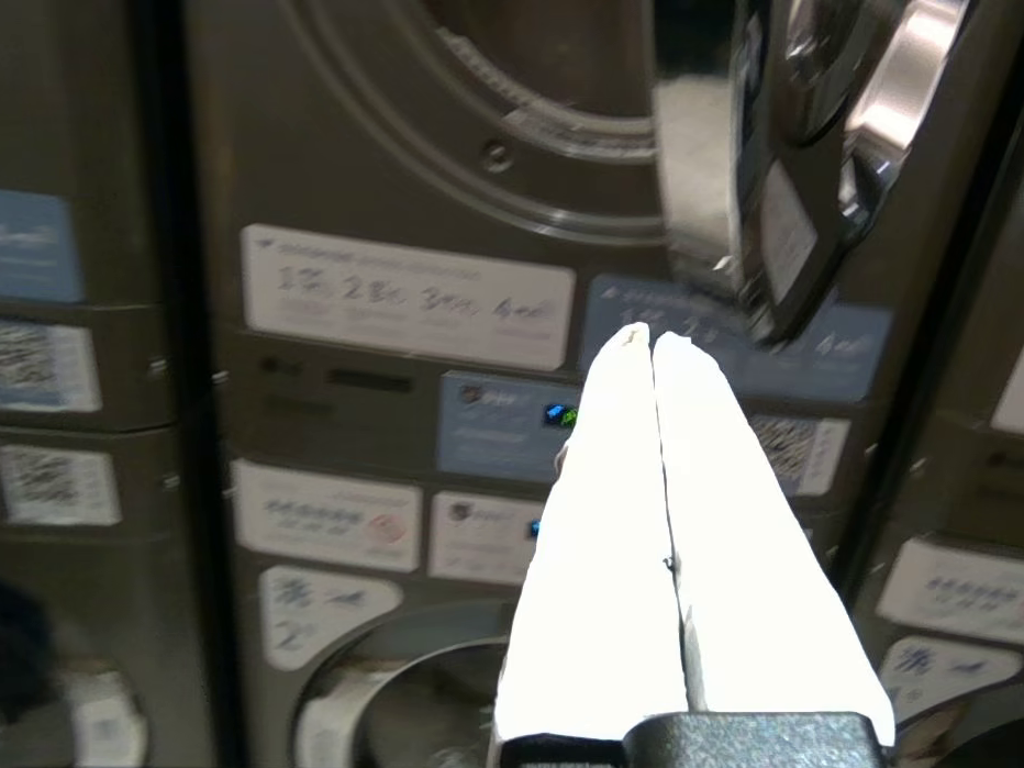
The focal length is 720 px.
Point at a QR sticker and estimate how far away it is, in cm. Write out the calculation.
Location: (59, 481)
Edge pixels: (3, 485), (116, 487)
Span in the image = √((116 - 3)² + (487 - 485)²) = 113 px
Real span ≈ 11.0 cm
Distance from the camera = focal length × real span / span in the image = 720 × 11.0 / 113 = 70.1 cm
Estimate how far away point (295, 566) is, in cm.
77.6
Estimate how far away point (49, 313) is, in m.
0.651
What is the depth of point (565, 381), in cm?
67.5
